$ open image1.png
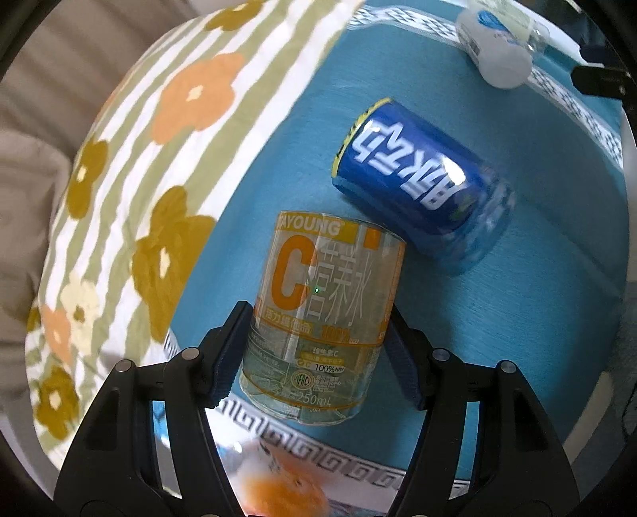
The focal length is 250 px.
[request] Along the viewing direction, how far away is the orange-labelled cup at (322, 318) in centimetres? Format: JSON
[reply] {"estimate_cm": 7.8}
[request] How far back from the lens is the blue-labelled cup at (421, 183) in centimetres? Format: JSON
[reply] {"estimate_cm": 9.7}
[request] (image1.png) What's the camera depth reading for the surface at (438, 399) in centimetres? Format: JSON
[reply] {"estimate_cm": 5.1}
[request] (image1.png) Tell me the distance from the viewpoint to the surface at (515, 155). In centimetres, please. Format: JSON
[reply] {"estimate_cm": 14.1}
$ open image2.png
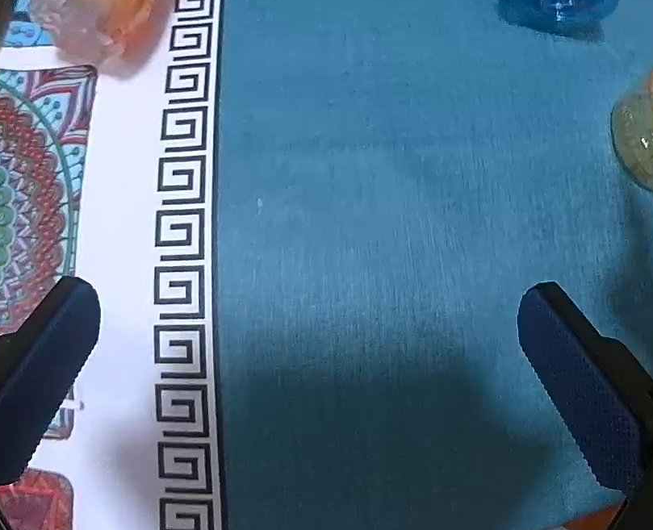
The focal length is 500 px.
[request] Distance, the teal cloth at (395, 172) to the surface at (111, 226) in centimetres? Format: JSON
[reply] {"estimate_cm": 12.6}
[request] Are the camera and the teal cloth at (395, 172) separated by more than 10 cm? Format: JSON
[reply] {"estimate": true}
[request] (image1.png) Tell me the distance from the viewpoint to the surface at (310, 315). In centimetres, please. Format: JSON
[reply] {"estimate_cm": 7.8}
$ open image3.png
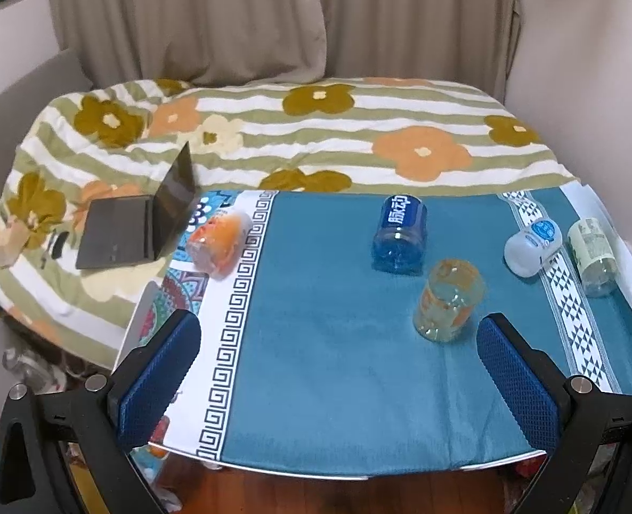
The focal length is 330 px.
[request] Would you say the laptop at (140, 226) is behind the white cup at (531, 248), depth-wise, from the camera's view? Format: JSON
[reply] {"estimate": true}
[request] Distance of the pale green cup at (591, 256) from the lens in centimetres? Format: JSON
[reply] {"estimate_cm": 33.1}
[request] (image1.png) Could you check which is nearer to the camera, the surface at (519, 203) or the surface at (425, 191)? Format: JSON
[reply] {"estimate": "surface at (425, 191)"}
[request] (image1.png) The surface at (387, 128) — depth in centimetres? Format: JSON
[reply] {"estimate_cm": 9.9}
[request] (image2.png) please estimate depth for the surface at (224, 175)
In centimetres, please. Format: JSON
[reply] {"estimate_cm": 21.1}
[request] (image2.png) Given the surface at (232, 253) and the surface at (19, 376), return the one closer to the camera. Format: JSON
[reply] {"estimate": "surface at (19, 376)"}
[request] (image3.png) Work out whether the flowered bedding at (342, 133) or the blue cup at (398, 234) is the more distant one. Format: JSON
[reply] {"estimate": "flowered bedding"}
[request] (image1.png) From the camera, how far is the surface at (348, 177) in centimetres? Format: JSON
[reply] {"estimate_cm": 11.7}
